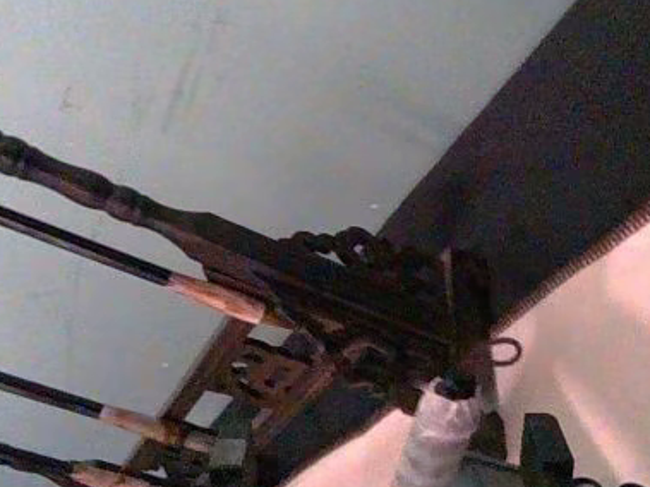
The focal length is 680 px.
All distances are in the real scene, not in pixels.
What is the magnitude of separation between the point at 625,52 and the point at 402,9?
0.399 feet

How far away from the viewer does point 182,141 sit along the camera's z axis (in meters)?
0.44

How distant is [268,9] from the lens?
36.1 centimetres

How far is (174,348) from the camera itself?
625 mm

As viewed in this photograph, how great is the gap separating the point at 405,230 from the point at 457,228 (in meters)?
0.07

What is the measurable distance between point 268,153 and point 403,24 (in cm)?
12.6

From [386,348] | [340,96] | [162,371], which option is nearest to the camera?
[386,348]

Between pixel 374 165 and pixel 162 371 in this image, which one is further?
pixel 162 371

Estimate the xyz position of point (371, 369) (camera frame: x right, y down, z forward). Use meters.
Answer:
(0.018, 0.047, 0.256)

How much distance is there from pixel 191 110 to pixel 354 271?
0.634 feet

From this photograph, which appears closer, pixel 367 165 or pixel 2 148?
pixel 2 148

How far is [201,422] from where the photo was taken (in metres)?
0.71

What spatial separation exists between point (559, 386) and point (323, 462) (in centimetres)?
20.6

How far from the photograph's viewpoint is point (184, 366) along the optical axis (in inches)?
25.25

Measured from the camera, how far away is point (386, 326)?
0.27 meters

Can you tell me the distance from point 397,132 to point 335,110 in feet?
0.13

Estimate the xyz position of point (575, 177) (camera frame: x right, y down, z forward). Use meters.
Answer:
(0.107, -0.028, 0.283)

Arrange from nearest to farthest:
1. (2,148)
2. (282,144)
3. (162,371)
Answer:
(2,148), (282,144), (162,371)

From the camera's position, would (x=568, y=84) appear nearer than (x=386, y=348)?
No

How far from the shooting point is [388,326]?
0.27m

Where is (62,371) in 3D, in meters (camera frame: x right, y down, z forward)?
(-0.256, 0.125, 0.674)

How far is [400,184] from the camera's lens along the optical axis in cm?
44.6

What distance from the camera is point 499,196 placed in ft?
1.10
